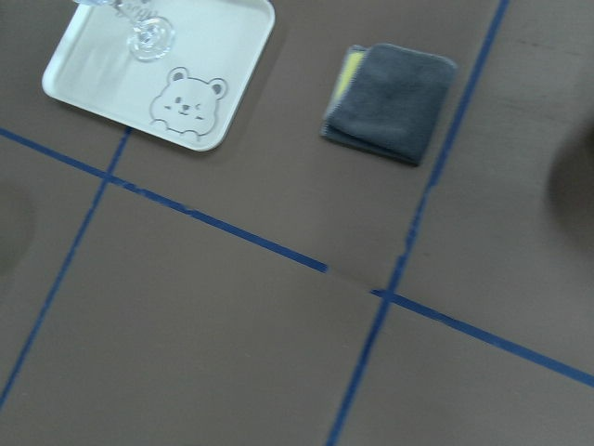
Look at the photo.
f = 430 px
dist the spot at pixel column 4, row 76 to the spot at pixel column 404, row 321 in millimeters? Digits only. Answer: 685
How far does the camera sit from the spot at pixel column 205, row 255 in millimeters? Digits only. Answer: 519
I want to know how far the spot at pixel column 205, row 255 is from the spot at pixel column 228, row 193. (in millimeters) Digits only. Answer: 81
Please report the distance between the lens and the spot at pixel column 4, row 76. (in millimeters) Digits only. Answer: 659
